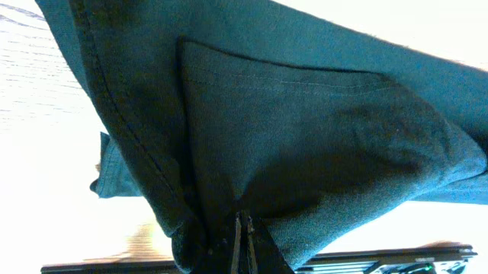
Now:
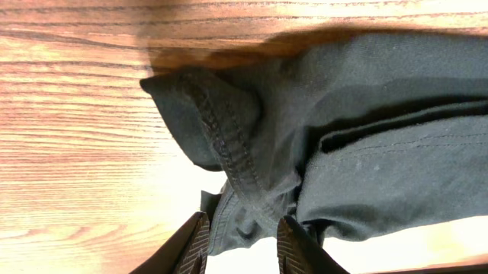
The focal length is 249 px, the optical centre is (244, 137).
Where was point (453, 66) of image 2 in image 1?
[384, 61]
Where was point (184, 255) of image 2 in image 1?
on the gripper
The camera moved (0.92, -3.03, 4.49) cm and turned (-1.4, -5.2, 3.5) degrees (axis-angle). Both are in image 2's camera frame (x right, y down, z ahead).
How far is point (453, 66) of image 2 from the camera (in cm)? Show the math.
Match in image 1: (384, 61)
Lens distortion: small
Corrected for the turn = (384, 61) rotated by (1.4, 5.2, -3.5) degrees = (411, 40)
Disparity in x = 411 - 453 = -42 px
Pixels from centre = 411 - 244 = 167 px
Depth = (focal length · move right - pixels from centre · move ahead) / disparity = (249 · 0.92 - 167 · 4.49) / (-42) = (229.08 - 749.83) / (-42) = -520.75 / (-42) = 12.4 cm
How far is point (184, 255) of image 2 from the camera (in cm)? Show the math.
Match in image 1: it moves with the camera, so can't triangulate
Depth ≈ 6.4 cm
